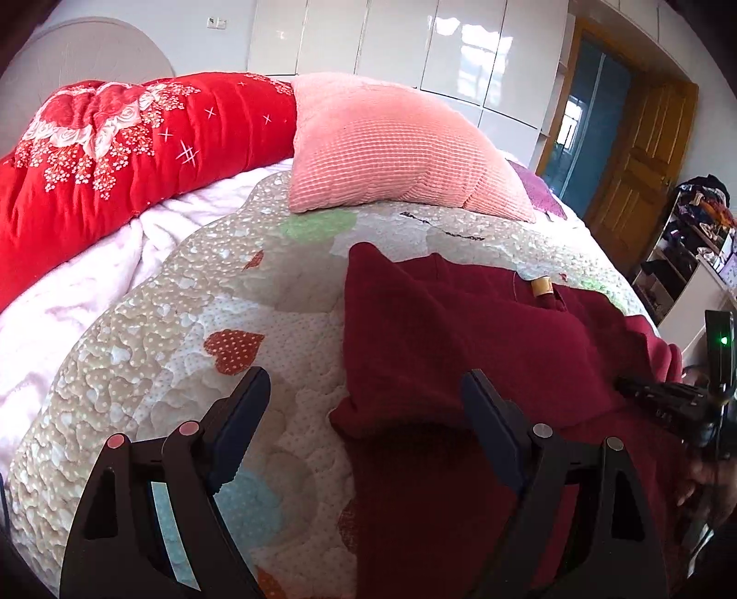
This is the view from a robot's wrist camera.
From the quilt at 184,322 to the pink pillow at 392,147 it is 29.9 cm.
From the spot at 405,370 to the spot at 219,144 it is 40.5 cm.
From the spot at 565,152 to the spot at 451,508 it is 334.6 cm.
